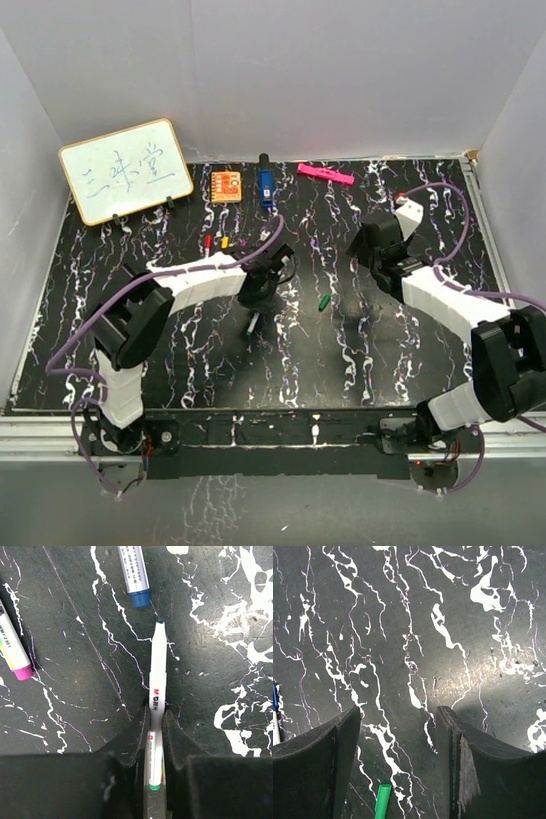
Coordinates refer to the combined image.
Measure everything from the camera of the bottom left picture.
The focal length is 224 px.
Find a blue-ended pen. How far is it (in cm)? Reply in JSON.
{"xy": [135, 575], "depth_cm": 10.3}
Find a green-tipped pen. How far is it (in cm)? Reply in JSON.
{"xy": [158, 667], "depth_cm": 13.2}
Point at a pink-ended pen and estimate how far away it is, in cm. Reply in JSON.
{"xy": [4, 631], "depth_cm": 11.6}
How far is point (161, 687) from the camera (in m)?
0.14
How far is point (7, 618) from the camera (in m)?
0.12
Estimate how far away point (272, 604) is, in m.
0.12
